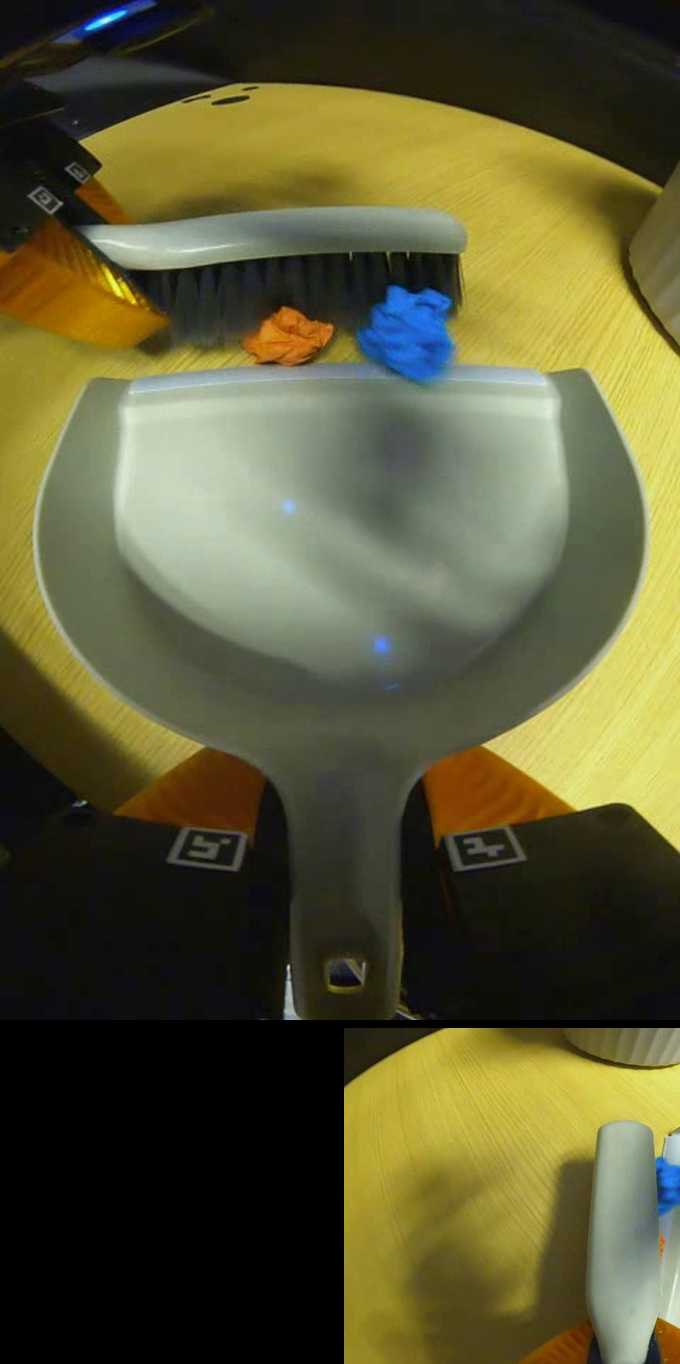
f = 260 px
[request] Is the small grey broom near x=623, y=1232 at a shallower depth than the round wooden table near x=429, y=1176? Format: JSON
[reply] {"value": true}
[request] Range to the surface at x=630, y=1077, in mm? Format: JSON
[reply] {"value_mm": 244}
[request] Find the distance between the surface at x=527, y=1286 and the camera. Measure in mm. Format: JSON
[reply] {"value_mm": 186}
[request] Could you tell me how far apart the small grey broom near x=623, y=1232 and the round wooden table near x=429, y=1176 really are, in mm? Format: JSON
[reply] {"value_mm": 198}
